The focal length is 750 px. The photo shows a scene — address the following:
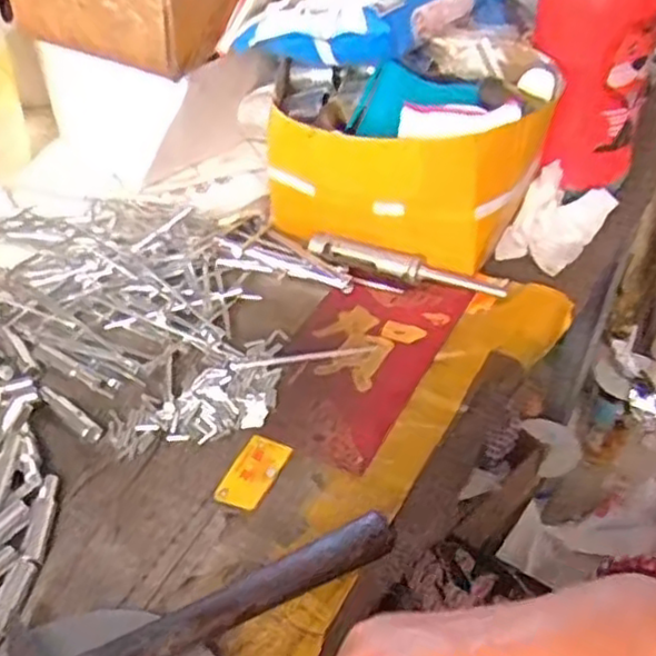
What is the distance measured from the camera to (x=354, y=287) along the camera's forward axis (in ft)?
1.630

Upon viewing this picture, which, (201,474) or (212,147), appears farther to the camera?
(212,147)

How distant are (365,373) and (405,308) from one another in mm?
66

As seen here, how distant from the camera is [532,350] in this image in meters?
0.458

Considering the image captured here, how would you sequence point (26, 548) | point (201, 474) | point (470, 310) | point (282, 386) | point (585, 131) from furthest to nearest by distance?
point (585, 131), point (470, 310), point (282, 386), point (201, 474), point (26, 548)

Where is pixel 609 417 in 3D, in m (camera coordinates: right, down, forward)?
(0.384, 0.124, 1.022)

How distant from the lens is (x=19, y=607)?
332mm

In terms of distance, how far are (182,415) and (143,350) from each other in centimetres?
6.4

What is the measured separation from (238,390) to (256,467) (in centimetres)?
5.6

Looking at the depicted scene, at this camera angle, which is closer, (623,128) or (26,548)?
(26,548)

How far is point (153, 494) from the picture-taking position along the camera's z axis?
0.381 metres

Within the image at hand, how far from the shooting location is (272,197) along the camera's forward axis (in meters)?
0.538

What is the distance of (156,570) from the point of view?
1.146 ft

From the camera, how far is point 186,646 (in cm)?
30.0

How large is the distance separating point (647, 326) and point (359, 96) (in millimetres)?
887

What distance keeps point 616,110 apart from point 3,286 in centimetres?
42.5

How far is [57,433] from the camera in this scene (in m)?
0.414

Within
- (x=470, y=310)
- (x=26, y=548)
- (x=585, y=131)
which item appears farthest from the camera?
(x=585, y=131)

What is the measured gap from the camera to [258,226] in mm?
558

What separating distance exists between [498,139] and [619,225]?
14.6cm

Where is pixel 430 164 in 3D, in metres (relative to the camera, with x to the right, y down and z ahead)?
(0.059, -0.093, 0.452)

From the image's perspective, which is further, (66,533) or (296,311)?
(296,311)

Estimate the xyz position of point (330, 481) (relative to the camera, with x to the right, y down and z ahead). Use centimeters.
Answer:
(0.1, 8.1, 38.4)
